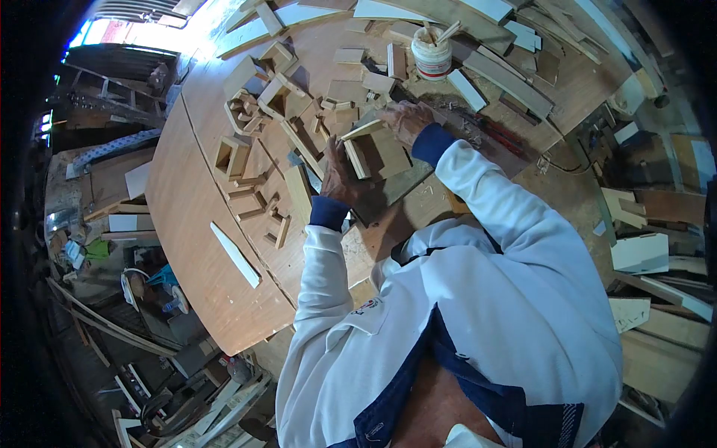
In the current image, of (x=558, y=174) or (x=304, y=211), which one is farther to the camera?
(x=558, y=174)

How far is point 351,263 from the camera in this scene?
0.583 m

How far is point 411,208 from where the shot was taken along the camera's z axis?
0.511m

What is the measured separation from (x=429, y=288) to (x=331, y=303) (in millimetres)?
196

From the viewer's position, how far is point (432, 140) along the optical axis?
0.326 m

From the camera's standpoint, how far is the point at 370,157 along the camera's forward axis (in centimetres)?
45.8

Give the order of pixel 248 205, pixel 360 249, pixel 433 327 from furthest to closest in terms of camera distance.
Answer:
pixel 248 205 → pixel 360 249 → pixel 433 327

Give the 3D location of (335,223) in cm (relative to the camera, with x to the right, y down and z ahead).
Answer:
(-6.3, -1.5, 41.0)

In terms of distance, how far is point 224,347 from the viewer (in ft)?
3.088

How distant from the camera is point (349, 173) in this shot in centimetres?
43.6

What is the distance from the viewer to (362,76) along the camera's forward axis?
1.522 ft

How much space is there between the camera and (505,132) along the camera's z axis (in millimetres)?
403

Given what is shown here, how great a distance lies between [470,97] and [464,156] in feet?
0.672

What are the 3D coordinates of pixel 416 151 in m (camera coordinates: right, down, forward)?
(0.072, -0.127, 0.345)

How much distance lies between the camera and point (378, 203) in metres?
0.484

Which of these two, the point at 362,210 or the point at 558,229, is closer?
the point at 558,229

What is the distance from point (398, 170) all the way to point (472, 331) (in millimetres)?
361

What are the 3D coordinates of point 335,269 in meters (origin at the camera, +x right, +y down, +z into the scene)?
(-0.064, 0.068, 0.415)

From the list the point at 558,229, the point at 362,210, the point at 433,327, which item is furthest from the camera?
the point at 362,210

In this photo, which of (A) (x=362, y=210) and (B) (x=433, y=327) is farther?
(A) (x=362, y=210)

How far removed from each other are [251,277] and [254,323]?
0.233m

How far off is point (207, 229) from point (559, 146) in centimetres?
180.5

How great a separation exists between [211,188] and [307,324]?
688mm
